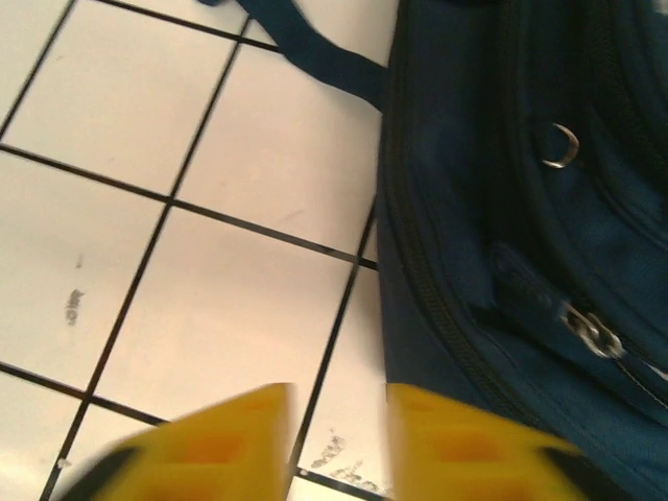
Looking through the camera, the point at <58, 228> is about 21 centimetres away.
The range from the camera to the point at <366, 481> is 18 centimetres.
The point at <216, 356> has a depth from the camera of 19 centimetres.
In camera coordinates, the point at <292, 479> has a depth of 18 centimetres.
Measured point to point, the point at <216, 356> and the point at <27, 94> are 18 centimetres apart.
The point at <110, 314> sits 20 centimetres from the camera.
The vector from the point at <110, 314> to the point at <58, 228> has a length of 5 centimetres.
